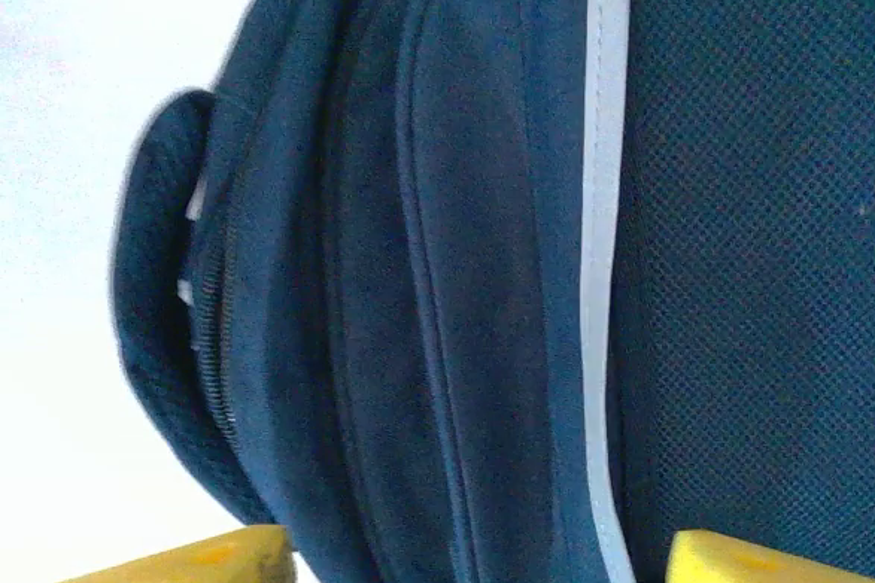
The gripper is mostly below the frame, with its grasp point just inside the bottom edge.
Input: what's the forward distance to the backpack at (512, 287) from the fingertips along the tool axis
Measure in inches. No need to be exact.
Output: 3
